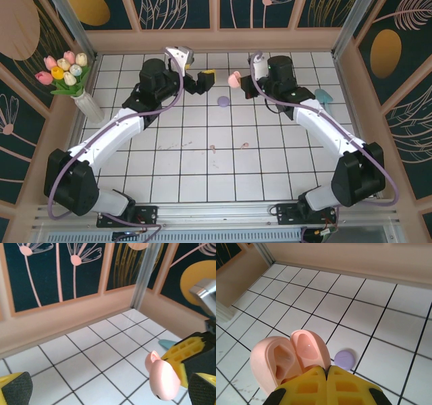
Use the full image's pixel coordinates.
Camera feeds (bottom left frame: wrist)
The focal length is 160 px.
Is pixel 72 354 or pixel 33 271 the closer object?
pixel 33 271

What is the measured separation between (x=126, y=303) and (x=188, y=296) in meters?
0.29

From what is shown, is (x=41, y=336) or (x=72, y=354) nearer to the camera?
(x=72, y=354)

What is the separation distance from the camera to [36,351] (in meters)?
0.50

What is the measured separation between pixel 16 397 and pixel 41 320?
0.48 metres

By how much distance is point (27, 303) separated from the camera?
46.0 cm

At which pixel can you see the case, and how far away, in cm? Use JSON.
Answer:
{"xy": [164, 376], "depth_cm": 17.0}

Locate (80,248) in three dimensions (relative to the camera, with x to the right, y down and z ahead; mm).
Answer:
(-82, -229, 483)

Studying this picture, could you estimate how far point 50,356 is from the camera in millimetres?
492

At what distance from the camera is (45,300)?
1.627 feet

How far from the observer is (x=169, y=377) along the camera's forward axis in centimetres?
17.3

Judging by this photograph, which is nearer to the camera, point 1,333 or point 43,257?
point 43,257

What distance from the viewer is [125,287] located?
755 mm

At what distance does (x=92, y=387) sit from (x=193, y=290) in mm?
354

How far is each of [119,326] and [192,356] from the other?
50.0 cm

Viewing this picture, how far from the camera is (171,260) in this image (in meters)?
0.68

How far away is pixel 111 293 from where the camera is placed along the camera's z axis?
2.312 ft

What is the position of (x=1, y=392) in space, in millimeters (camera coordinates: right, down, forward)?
(-46, 30, 70)
